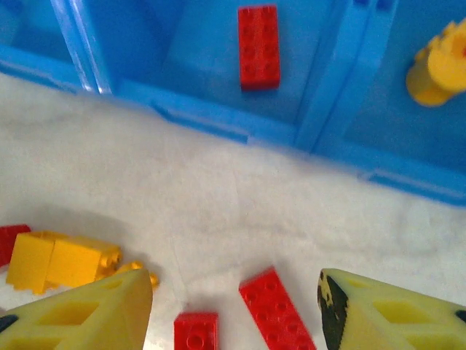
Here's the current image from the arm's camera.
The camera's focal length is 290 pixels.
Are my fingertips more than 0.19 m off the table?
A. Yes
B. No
B
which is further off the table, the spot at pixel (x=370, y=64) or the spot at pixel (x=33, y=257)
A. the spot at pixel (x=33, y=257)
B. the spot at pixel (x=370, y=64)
B
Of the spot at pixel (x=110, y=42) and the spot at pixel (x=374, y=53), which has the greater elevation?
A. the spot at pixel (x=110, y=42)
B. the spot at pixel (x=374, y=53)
B
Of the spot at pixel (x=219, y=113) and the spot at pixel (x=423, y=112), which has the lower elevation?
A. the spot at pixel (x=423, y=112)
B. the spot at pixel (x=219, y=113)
A
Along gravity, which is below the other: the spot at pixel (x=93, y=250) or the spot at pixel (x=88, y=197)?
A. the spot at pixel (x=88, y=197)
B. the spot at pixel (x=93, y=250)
A
